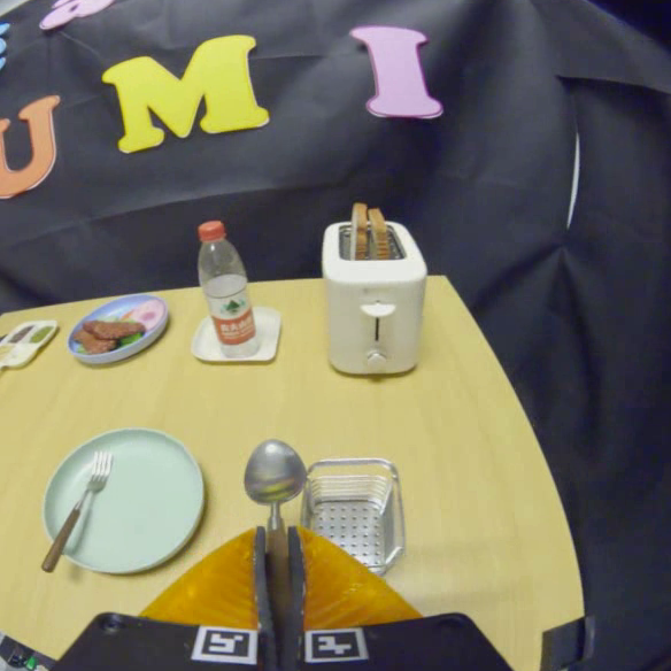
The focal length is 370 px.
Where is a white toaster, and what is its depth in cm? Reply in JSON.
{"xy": [375, 298], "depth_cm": 39.2}
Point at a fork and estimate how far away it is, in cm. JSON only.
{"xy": [77, 511], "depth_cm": 34.0}
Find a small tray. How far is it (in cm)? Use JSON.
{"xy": [21, 345], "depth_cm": 64.4}
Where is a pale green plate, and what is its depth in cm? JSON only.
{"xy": [144, 524], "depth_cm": 34.7}
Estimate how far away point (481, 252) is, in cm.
73.4
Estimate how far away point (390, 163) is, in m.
0.640
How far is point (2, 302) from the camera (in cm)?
86.3
